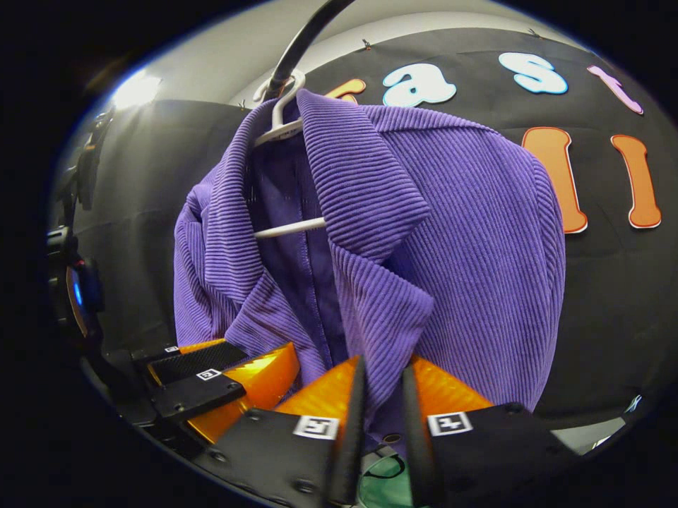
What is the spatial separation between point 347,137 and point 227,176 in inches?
4.21

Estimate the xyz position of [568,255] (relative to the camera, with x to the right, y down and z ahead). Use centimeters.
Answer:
(56.2, -0.1, 34.7)

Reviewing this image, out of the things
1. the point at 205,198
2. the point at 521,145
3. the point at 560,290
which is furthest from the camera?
the point at 521,145

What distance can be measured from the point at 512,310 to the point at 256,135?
267 mm

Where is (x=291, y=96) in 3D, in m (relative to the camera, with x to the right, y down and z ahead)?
(-0.055, -0.170, 0.164)

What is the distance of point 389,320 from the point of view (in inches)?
4.65

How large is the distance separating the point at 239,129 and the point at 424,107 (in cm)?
58.8

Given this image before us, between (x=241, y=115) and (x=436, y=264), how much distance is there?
3.427 feet

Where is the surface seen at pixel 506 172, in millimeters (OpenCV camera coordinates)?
(101, -60, 104)

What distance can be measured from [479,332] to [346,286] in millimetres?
100

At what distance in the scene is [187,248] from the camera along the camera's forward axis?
20.5 cm

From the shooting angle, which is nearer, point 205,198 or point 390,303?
point 390,303

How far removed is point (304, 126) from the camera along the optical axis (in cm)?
12.8

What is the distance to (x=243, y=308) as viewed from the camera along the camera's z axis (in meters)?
0.167

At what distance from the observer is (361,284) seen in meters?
0.124

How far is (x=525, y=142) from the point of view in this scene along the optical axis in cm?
35.4

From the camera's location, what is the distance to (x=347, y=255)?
0.128 metres

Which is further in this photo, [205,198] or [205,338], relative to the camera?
[205,338]

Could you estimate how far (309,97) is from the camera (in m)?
0.134

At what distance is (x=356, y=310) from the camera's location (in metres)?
0.130

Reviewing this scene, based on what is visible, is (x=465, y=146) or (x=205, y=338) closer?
(x=465, y=146)

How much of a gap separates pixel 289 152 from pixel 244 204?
66mm

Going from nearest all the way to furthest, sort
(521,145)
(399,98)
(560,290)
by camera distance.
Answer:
(560,290) → (521,145) → (399,98)
